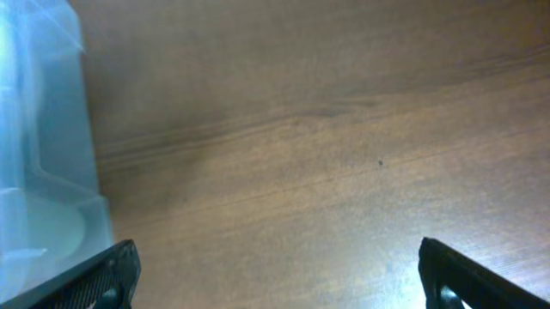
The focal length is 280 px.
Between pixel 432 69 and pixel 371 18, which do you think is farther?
pixel 371 18

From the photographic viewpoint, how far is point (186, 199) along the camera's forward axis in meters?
0.311

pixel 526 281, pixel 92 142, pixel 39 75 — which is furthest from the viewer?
pixel 39 75

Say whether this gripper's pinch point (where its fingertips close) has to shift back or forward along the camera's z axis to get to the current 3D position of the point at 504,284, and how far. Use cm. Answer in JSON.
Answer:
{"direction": "back", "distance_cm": 3.1}

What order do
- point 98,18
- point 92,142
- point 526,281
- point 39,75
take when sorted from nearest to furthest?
point 526,281 → point 92,142 → point 39,75 → point 98,18

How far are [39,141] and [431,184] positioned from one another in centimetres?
46.2

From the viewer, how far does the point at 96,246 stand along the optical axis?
297 mm

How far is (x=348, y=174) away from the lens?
31.2 centimetres

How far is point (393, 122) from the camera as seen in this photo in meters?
0.327

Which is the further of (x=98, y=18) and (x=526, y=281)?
(x=98, y=18)

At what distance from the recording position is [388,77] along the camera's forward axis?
0.343 m

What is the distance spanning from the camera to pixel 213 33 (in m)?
0.370

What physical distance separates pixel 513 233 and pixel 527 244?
0.015 metres

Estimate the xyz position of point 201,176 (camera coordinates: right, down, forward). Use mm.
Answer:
(-81, 26, 318)

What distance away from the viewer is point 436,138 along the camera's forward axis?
320 mm

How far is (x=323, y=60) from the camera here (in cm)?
35.3

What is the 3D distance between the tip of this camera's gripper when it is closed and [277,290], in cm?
21.5

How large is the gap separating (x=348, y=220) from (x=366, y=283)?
65mm

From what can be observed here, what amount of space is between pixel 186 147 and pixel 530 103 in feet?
1.349

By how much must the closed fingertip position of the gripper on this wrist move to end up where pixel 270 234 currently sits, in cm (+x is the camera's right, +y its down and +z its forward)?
(-0.2, 5.2, 20.3)

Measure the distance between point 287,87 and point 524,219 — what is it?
11.65 inches

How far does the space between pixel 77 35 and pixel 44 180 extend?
243mm

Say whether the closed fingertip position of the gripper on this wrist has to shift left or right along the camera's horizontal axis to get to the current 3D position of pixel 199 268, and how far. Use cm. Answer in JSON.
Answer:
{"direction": "left", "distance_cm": 7.6}

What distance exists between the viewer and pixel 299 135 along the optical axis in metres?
0.327

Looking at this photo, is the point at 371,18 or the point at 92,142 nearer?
the point at 92,142

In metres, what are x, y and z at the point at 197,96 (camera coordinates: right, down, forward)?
(-0.093, -0.071, 0.346)

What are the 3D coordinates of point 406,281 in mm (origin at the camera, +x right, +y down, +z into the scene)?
(135, 130, 280)
